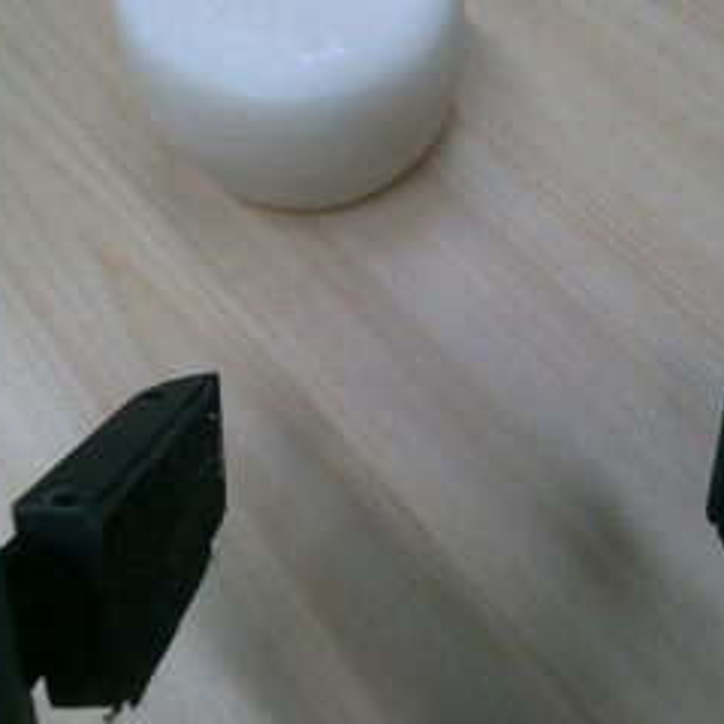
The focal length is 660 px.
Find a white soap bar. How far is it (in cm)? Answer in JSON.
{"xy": [294, 85], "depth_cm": 11.0}
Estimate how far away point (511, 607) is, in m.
0.120
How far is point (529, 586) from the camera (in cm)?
12.2
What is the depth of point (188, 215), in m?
0.142
